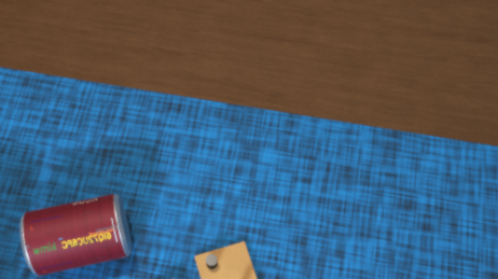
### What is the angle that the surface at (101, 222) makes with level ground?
10 degrees

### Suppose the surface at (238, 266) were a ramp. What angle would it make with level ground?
0 degrees

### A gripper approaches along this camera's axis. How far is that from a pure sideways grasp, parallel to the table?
62 degrees

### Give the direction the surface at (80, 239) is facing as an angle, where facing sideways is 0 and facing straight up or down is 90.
59 degrees

